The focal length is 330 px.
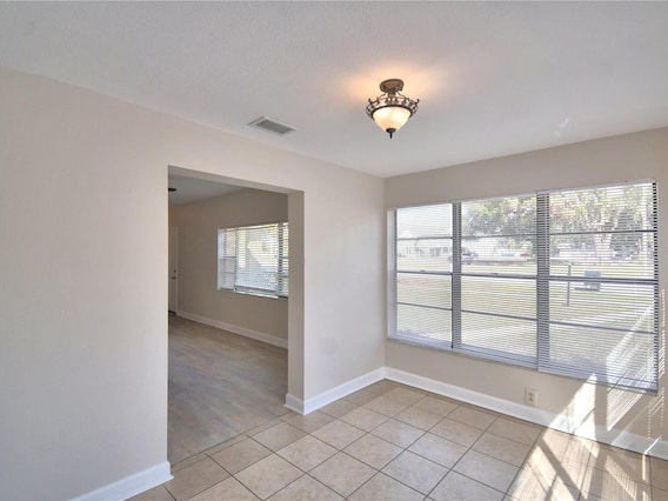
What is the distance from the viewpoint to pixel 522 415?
3.18m

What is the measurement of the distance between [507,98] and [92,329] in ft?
9.77

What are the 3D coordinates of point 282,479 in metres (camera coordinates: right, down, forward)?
(-0.36, 1.60, 2.34)

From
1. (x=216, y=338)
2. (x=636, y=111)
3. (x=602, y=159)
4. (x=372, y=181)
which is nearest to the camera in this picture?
(x=636, y=111)

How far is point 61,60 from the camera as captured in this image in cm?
174

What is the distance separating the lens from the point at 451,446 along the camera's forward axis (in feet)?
8.95

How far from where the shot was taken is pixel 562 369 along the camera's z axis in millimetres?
3014

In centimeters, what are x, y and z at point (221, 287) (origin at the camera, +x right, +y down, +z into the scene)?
(-229, 75, 679)

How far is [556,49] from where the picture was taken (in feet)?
5.35

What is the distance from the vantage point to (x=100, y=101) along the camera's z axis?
2.09 meters

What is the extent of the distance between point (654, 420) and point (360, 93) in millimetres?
3309

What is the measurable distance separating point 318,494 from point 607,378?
2526mm

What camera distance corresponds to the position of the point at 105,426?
2.08 meters

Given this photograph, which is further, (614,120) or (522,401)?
(522,401)

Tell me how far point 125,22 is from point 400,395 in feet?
12.6

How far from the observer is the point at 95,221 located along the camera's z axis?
2.06m

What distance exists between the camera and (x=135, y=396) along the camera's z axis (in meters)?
2.22

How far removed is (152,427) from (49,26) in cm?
236

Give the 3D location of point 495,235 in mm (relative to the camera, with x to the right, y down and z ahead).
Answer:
(1671, -153, 3441)

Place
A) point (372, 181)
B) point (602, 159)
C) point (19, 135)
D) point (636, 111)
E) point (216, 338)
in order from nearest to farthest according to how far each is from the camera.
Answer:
point (19, 135) → point (636, 111) → point (602, 159) → point (372, 181) → point (216, 338)

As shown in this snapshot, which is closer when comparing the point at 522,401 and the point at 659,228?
the point at 659,228

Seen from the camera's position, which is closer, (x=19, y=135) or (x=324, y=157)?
(x=19, y=135)

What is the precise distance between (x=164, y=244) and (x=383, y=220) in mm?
2734
